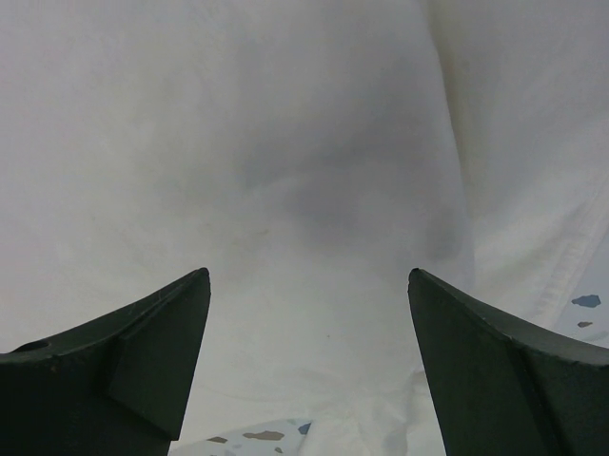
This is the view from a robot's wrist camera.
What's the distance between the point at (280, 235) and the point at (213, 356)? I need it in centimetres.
10.5 cm.
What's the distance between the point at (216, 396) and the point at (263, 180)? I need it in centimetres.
17.0 cm.
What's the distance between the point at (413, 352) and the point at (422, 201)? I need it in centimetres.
10.5 cm.
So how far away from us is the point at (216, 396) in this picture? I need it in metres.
0.264 m.
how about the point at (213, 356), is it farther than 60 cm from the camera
No.
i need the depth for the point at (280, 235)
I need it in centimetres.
19.5 cm.
